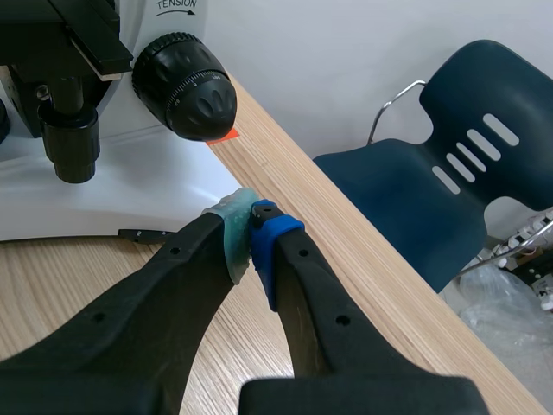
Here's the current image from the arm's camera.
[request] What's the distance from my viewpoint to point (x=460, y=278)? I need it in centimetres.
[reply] 136 centimetres
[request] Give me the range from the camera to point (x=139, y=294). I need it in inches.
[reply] 3 inches
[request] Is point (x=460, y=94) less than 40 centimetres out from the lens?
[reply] No
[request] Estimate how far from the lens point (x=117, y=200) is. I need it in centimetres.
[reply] 24 centimetres
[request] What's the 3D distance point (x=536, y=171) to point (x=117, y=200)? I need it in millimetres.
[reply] 943 millimetres
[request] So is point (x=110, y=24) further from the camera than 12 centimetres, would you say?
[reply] Yes
